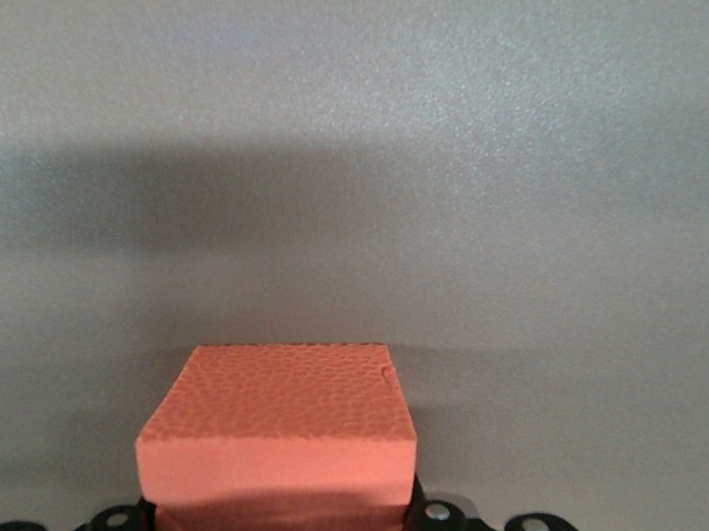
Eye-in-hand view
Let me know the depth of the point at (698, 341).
From where the picture was taken, the point at (698, 341) is about 16.7 centimeters away.

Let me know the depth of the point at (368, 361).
From where the picture was taken, the point at (368, 361) is about 15.1 centimeters away.

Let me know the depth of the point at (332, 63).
From where the picture was taken, the point at (332, 63) is about 14.4 centimeters away.

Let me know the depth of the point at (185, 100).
From where the picture was taken, the point at (185, 100) is about 14.4 centimeters away.

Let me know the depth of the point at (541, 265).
From where the picture was taken, the point at (541, 265) is about 16.0 centimeters away.

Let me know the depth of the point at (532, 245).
From where the picture was taken, the point at (532, 245) is about 15.8 centimeters away.

